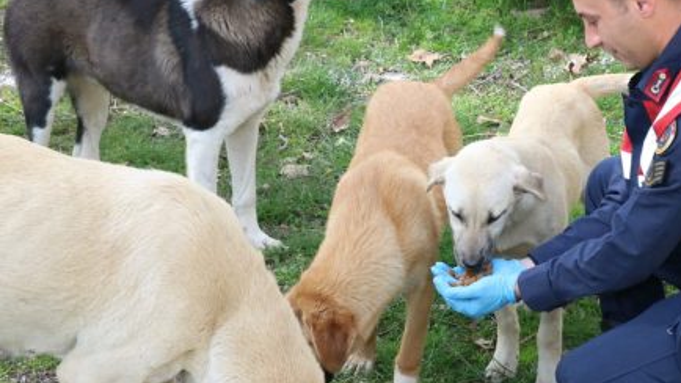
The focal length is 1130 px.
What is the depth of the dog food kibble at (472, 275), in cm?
450.4
